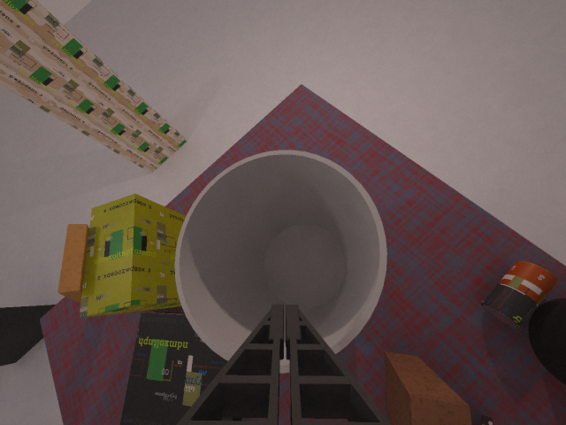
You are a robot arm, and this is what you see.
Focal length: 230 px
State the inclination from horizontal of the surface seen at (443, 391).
90 degrees
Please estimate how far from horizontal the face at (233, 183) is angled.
88 degrees
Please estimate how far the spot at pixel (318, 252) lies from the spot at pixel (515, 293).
0.20 metres
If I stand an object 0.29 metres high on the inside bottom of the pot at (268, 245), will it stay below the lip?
no
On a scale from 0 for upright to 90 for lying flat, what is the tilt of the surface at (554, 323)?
1 degree
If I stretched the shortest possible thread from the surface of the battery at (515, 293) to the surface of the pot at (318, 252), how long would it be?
0.13 metres
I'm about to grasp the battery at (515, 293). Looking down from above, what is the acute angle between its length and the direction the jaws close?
46 degrees
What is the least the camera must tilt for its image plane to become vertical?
67 degrees
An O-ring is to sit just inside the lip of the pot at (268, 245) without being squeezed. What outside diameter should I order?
0.16 metres
